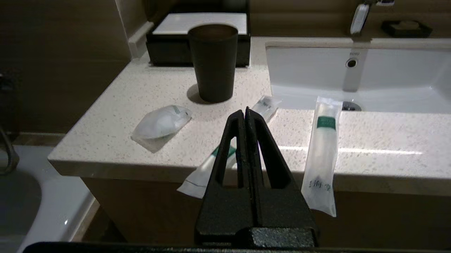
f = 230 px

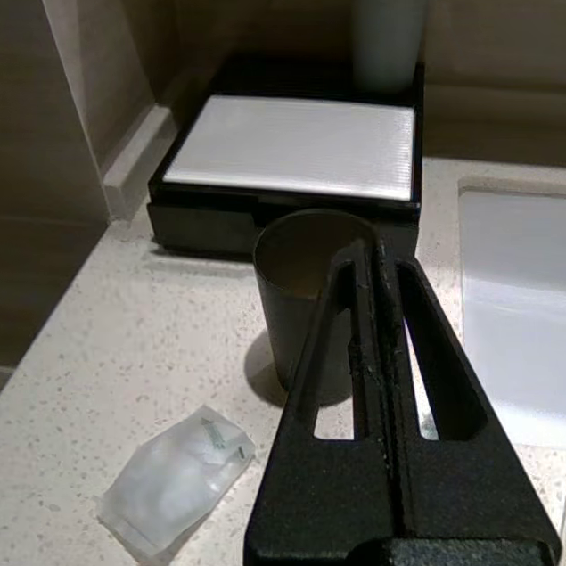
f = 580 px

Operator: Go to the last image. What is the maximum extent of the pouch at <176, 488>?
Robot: 8.9 centimetres.
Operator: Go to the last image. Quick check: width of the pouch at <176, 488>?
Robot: 5.7 centimetres.
